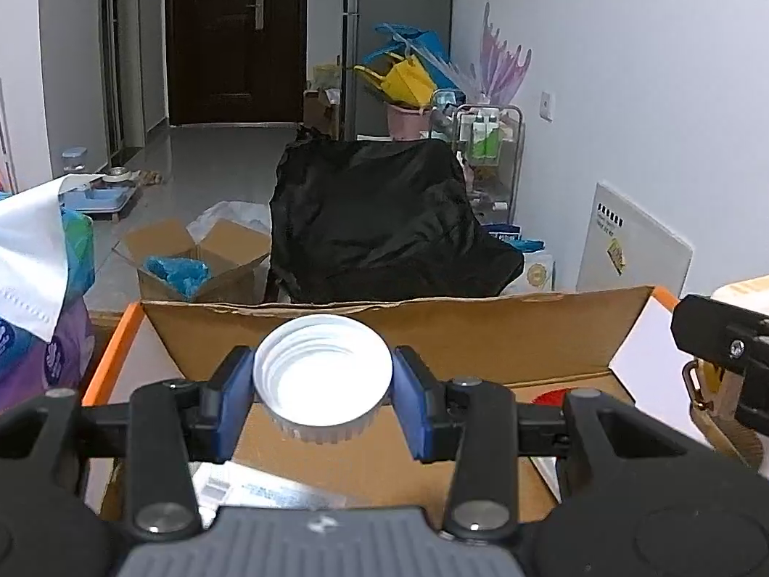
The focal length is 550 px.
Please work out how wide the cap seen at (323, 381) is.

around 0.035 m

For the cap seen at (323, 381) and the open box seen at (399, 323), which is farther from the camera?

the open box

